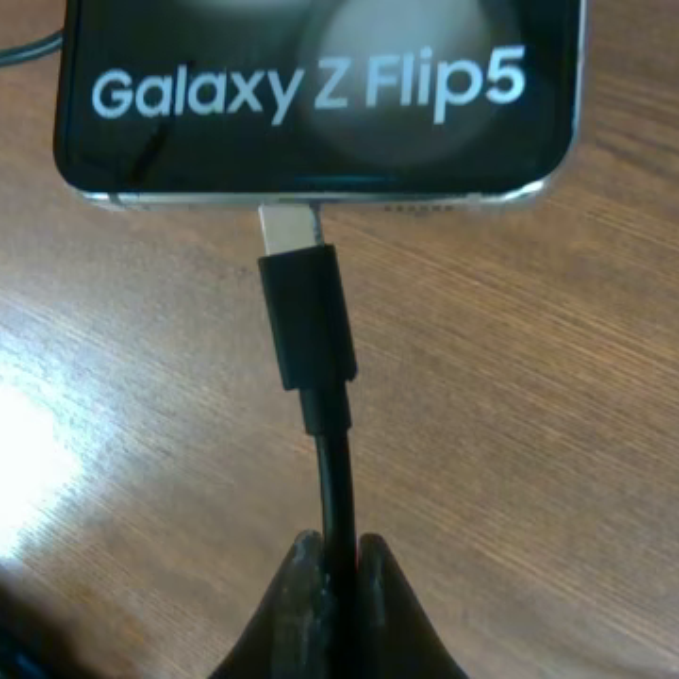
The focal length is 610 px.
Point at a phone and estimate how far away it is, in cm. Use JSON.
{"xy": [238, 100], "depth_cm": 8.2}
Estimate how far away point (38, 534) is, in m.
0.316
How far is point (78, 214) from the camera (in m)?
0.333
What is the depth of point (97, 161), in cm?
8.6
